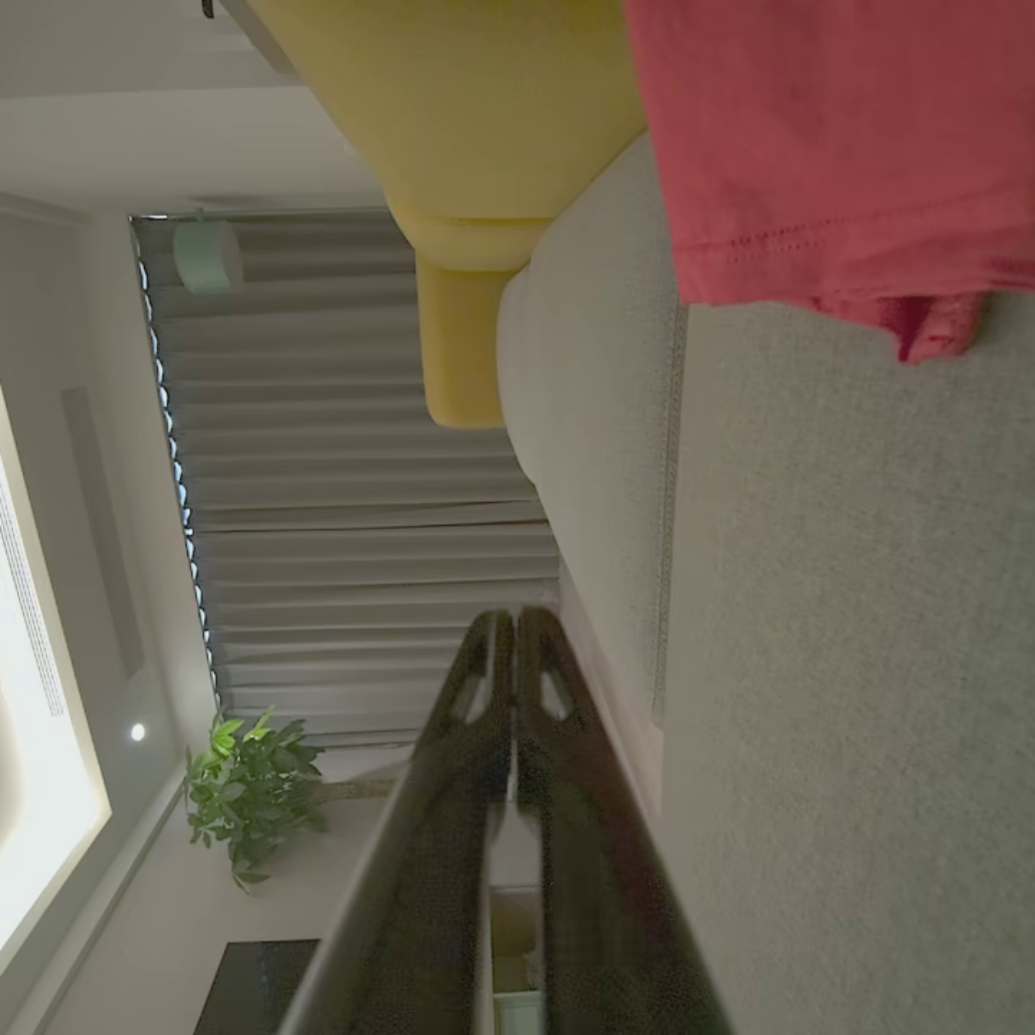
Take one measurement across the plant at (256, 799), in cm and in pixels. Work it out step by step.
True size ~ 60.2 cm
Endpoints: (187, 810), (316, 791)
Size in the image = sqrt((316 - 187)**2 + (810 - 791)**2) = 130 px
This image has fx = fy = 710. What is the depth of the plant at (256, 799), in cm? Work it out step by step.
Depth = focal length * true size / size in the image = 710 * 60.2 / 130 = 328.8 cm
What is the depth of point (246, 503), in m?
3.77
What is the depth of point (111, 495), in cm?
357.0
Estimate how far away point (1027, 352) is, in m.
0.14
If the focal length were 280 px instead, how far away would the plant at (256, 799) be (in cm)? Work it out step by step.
Depth = focal length * true size / size in the image = 280 * 60.2 / 130 = 129.7 cm
